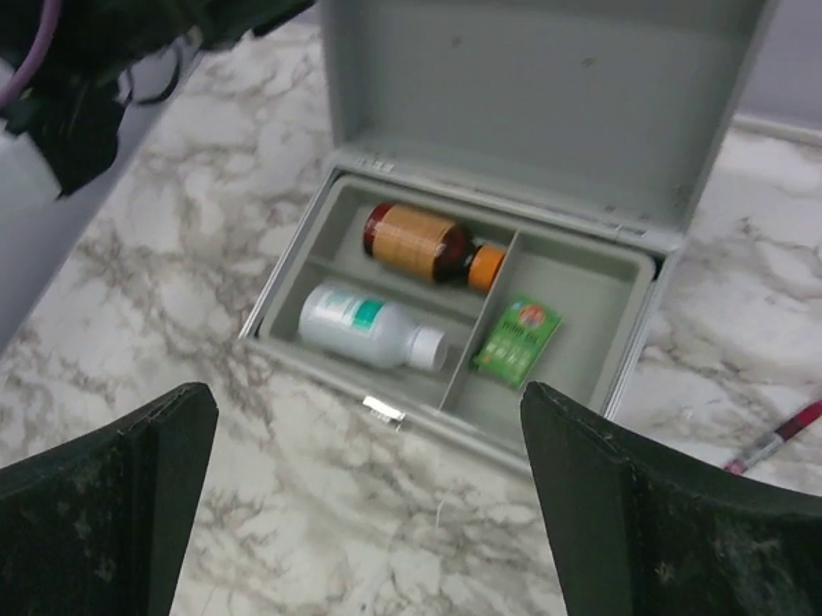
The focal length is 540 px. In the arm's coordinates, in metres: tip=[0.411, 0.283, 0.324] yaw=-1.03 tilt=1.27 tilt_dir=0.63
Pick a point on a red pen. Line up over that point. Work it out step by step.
Red pen: pixel (780, 436)
Where the gripper would land: (493, 492)
Error right in the picture ≈ 0.202 m
Error up in the picture ≈ 0.029 m
Picture right, in the arm's axes = (cos(yaw), sin(yaw)) = (cos(-1.03), sin(-1.03)) = (0.515, -0.857)
Picture up, in the arm's axes = (-sin(yaw), cos(yaw)) = (0.857, 0.515)
Move = error right * picture right + error up * picture up = 0.202 * (0.515, -0.857) + 0.029 * (0.857, 0.515) = (0.129, -0.158) m
Target = tip + move = (0.411, 0.283) + (0.129, -0.158) = (0.540, 0.125) m
Distance to move = sqrt(0.129^2 + (-0.158)^2) = 0.204 m
Lined up already (within 0.02 m)? 0.204 >= 0.02, so no
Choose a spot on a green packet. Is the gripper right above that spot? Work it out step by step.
Green packet: pixel (518, 341)
Where the gripper would land: (493, 492)
Error right in the picture ≈ 0.035 m
Error up in the picture ≈ 0.087 m
Picture right, in the arm's axes = (cos(yaw), sin(yaw)) = (cos(-1.03), sin(-1.03)) = (0.515, -0.857)
Picture up, in the arm's axes = (-sin(yaw), cos(yaw)) = (0.857, 0.515)
Move = error right * picture right + error up * picture up = 0.035 * (0.515, -0.857) + 0.087 * (0.857, 0.515) = (0.093, 0.015) m
Target = tip + move = (0.411, 0.283) + (0.093, 0.015) = (0.504, 0.298) m
Distance to move = sqrt(0.093^2 + 0.015^2) = 0.094 m
Lined up (within 0.02 m)? 0.094 >= 0.02, so no
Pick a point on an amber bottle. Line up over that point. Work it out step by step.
Amber bottle: pixel (422, 243)
Where the gripper would land: (493, 492)
Error right in the picture ≈ -0.022 m
Error up in the picture ≈ 0.158 m
Picture right, in the arm's axes = (cos(yaw), sin(yaw)) = (cos(-1.03), sin(-1.03)) = (0.515, -0.857)
Picture up, in the arm's axes = (-sin(yaw), cos(yaw)) = (0.857, 0.515)
Move = error right * picture right + error up * picture up = -0.022 * (0.515, -0.857) + 0.158 * (0.857, 0.515) = (0.124, 0.100) m
Target = tip + move = (0.411, 0.283) + (0.124, 0.100) = (0.535, 0.383) m
Distance to move = sqrt(0.124^2 + 0.100^2) = 0.159 m
Lined up already (within 0.02 m)? 0.159 >= 0.02, so no
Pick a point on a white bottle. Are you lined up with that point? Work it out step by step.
White bottle: pixel (357, 330)
Where the gripper would land: (493, 492)
Error right in the picture ≈ -0.069 m
Error up in the picture ≈ 0.099 m
Picture right, in the arm's axes = (cos(yaw), sin(yaw)) = (cos(-1.03), sin(-1.03)) = (0.515, -0.857)
Picture up, in the arm's axes = (-sin(yaw), cos(yaw)) = (0.857, 0.515)
Move = error right * picture right + error up * picture up = -0.069 * (0.515, -0.857) + 0.099 * (0.857, 0.515) = (0.049, 0.110) m
Target = tip + move = (0.411, 0.283) + (0.049, 0.110) = (0.460, 0.393) m
Distance to move = sqrt(0.049^2 + 0.110^2) = 0.120 m
Lined up (within 0.02 m)? 0.120 >= 0.02, so no
